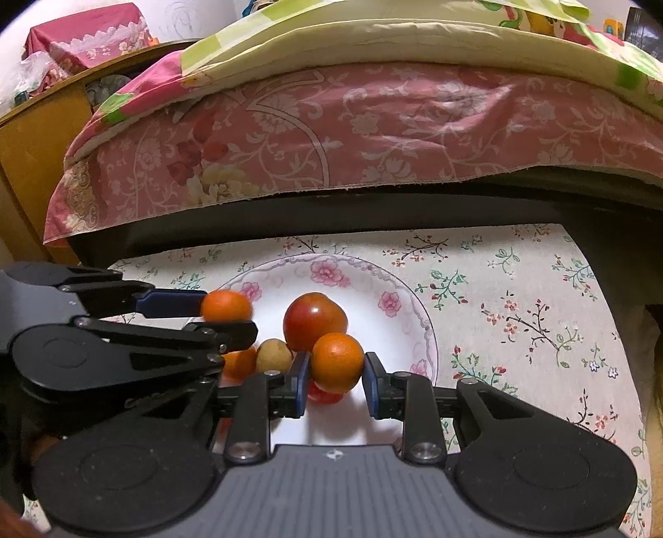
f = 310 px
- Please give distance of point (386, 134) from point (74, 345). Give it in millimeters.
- 251 millimeters
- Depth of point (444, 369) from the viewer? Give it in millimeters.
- 189 millimeters
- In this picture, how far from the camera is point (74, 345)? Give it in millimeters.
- 81 millimeters
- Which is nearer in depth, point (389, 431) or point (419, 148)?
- Point (389, 431)
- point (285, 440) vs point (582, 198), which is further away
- Point (582, 198)
